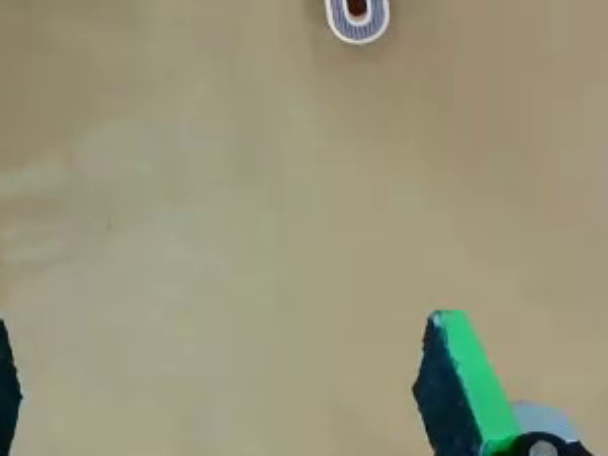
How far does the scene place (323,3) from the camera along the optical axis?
29.2 cm

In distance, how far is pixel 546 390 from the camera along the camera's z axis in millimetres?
363

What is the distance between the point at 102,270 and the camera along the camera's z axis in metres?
0.345

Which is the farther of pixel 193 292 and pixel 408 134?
pixel 193 292

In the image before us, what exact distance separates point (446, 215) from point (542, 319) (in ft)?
0.246

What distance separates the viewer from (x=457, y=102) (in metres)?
0.306

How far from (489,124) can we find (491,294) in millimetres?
83

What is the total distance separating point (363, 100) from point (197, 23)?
77 mm

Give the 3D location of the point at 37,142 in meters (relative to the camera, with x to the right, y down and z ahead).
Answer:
(-0.122, -0.038, 0.321)

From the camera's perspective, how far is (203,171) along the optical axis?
32.3cm

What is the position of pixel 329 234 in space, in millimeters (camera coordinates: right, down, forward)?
(12, 3, 332)

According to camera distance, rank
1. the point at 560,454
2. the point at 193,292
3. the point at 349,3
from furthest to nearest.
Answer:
the point at 193,292 > the point at 349,3 > the point at 560,454

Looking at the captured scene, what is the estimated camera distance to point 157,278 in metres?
0.345

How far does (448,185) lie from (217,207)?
0.339ft

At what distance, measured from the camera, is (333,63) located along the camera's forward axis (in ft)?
0.990

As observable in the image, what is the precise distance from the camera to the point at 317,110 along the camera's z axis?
0.310 metres

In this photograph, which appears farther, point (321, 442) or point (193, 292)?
point (321, 442)

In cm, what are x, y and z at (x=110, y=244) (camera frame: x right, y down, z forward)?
(-9.1, 0.8, 33.9)

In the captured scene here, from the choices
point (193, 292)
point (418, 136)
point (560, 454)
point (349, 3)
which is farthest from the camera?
point (193, 292)

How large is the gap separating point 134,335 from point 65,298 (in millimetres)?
39

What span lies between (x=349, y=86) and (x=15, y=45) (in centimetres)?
14.9

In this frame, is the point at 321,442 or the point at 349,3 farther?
the point at 321,442

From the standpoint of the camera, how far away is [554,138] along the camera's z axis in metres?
0.311
